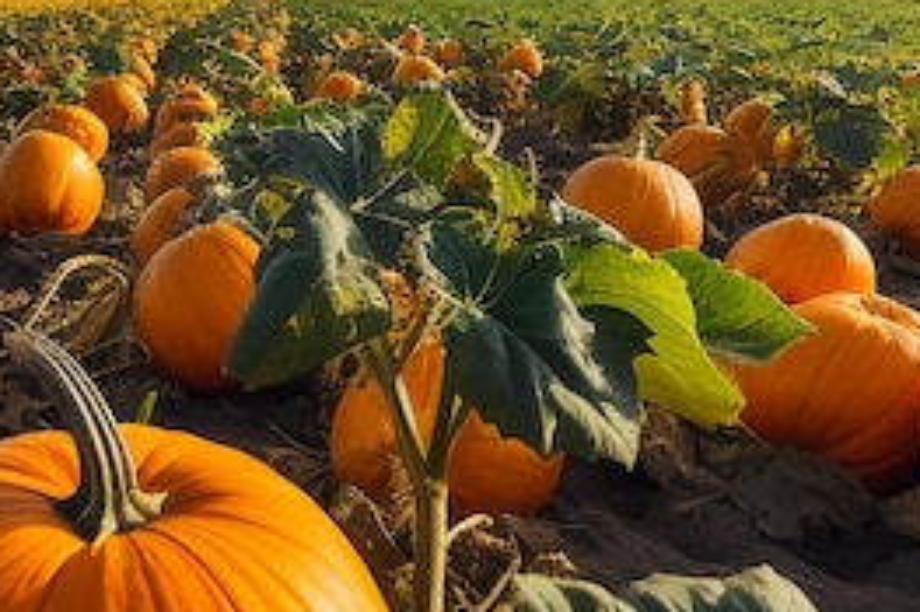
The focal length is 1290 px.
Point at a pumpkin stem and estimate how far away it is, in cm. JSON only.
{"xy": [96, 445], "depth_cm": 65.3}
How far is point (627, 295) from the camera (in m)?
0.653
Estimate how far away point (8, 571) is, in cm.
61.1
